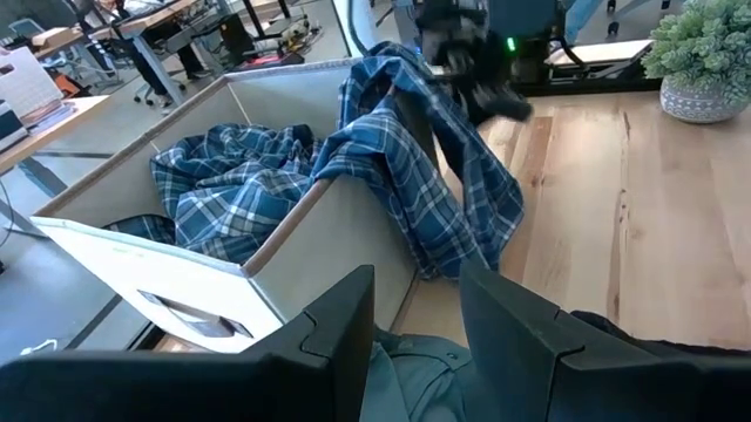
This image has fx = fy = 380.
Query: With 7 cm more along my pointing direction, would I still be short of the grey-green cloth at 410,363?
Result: Yep.
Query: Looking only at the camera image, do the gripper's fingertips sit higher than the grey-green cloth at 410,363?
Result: Yep.
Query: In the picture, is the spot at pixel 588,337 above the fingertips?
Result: Nope.
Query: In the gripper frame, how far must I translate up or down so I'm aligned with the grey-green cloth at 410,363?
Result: 14.6 cm down.
